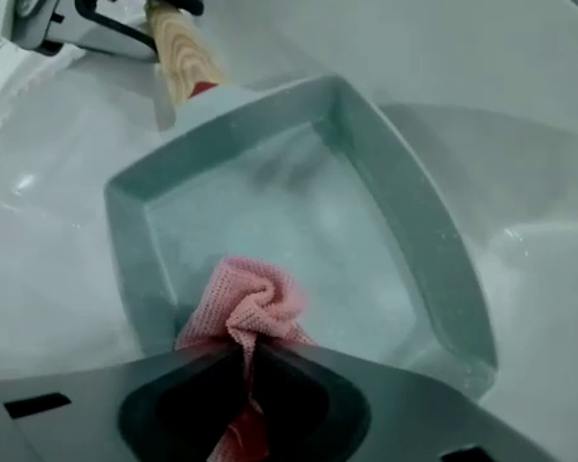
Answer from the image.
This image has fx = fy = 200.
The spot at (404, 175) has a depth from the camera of 10 centimeters.
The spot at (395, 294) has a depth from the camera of 12 centimeters.
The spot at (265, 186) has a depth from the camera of 13 centimeters.
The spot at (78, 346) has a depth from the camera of 9 centimeters.
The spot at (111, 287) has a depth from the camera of 12 centimeters.
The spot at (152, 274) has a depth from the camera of 10 centimeters.
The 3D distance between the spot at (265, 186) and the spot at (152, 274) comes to 9 centimeters.
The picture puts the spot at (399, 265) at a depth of 12 centimeters.
